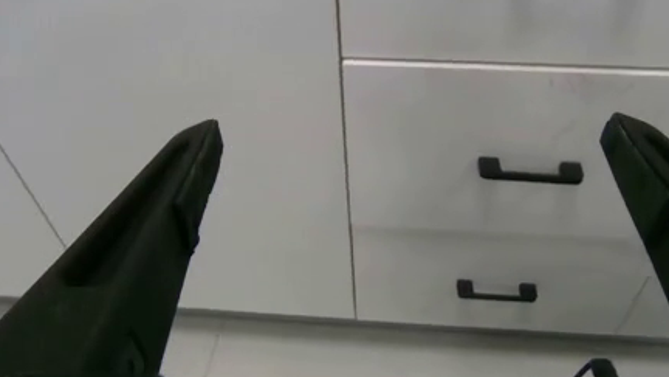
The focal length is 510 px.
camera range gap the spot at pixel (488,328) over the spot at pixel (556,239): 17.9 cm
farther object (the spot at pixel (519,48) | the spot at pixel (293,182)): the spot at pixel (293,182)
the spot at pixel (387,250) camera range: 59.5 cm
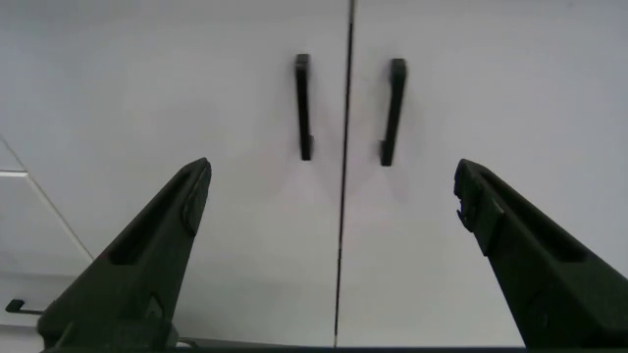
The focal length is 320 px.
camera range gap the spot at pixel (346,262) over the spot at pixel (366,60): 20.4 cm
farther object (the cabinet doors at (343,196) | the spot at pixel (295,300)): the spot at pixel (295,300)
the spot at pixel (39,132) camera range: 36.4 cm
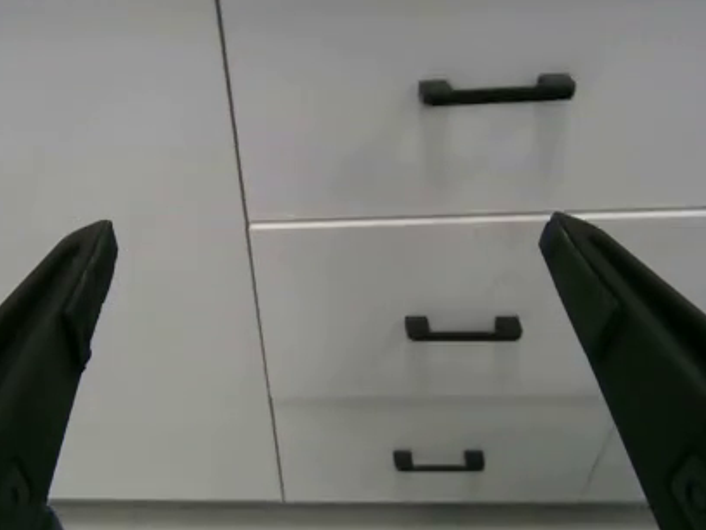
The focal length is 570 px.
camera range gap the spot at pixel (381,442) over the white drawers at (468,160): 18.4 cm
farther object (the spot at pixel (134,452) | the spot at pixel (277,525)): the spot at pixel (277,525)
the spot at pixel (229,170) camera range: 42.4 cm
